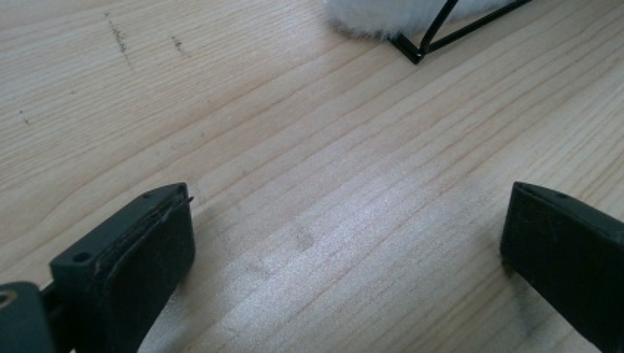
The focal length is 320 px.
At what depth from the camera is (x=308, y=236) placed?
102 millimetres

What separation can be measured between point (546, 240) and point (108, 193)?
5.11 inches

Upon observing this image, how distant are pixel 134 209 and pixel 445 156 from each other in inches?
3.86

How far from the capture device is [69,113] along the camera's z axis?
12.3 centimetres

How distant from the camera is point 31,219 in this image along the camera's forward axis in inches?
4.13

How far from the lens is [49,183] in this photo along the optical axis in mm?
111

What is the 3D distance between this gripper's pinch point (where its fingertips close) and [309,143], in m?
0.02

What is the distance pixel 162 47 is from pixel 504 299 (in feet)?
0.52

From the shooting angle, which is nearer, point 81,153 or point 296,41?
point 81,153

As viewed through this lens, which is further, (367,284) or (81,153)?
(81,153)

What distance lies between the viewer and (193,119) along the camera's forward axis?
122mm

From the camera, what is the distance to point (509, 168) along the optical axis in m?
0.11

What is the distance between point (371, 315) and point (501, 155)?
73 millimetres

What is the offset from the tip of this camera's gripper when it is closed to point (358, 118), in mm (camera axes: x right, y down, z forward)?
(8, -30, 8)

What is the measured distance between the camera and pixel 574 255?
0.220ft

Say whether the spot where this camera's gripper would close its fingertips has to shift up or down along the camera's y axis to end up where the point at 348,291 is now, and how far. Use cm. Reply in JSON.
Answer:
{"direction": "down", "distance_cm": 2.7}

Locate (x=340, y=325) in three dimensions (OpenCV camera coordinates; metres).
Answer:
(0.008, 0.043, 0.091)

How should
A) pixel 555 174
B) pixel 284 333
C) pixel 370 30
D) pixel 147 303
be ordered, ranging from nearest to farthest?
1. pixel 147 303
2. pixel 284 333
3. pixel 555 174
4. pixel 370 30

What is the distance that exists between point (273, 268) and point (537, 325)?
0.256ft

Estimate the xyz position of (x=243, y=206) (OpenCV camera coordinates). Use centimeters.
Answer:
(-2.3, 1.0, 10.7)

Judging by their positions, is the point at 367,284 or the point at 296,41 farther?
the point at 296,41

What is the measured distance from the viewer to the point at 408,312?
0.302 ft

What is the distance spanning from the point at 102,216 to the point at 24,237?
2.4 cm

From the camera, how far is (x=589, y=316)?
6.5 centimetres

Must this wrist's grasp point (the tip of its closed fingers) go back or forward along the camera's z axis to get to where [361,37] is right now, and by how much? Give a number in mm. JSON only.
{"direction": "forward", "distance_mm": 25}

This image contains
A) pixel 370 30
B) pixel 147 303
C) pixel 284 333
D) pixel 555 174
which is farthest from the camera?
pixel 370 30

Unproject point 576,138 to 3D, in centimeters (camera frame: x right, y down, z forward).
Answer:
(9.7, -1.4, 11.6)
